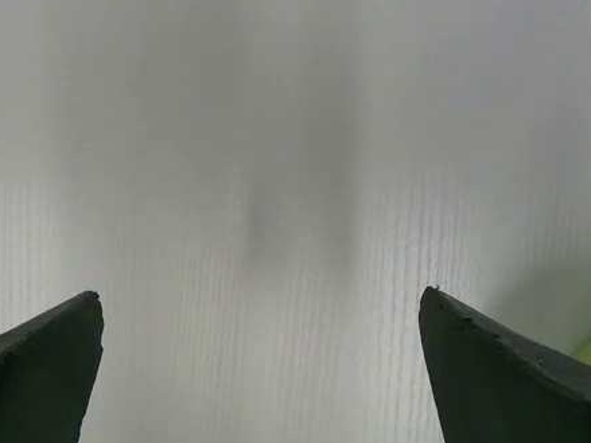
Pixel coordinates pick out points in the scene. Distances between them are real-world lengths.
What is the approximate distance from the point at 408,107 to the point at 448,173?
0.129 ft

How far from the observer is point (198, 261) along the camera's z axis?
281mm

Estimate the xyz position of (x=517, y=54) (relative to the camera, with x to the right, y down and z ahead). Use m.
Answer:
(0.110, -0.083, 0.266)

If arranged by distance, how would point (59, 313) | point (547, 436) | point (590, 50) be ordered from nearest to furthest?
point (547, 436) → point (59, 313) → point (590, 50)

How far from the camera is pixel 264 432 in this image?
288mm

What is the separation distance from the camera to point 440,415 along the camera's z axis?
0.134 m

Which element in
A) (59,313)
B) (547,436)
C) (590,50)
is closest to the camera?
(547,436)

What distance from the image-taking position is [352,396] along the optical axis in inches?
11.21

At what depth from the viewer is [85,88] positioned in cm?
27.4

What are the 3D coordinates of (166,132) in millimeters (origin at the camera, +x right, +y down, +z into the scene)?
(-68, -47, 275)

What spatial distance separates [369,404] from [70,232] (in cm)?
18.7

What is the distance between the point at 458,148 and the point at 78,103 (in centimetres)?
19.9

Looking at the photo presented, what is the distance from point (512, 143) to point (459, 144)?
0.026 meters

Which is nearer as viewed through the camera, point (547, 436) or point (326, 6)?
point (547, 436)

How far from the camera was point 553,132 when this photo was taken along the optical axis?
26.9 cm

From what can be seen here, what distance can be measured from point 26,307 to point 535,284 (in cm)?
27.5

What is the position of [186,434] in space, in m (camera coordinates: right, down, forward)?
(-0.061, 0.119, 0.290)

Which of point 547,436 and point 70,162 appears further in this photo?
point 70,162

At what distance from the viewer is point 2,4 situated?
0.272m

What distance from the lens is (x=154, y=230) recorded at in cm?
28.0

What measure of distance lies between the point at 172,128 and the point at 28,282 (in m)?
0.118

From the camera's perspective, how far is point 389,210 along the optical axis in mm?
275
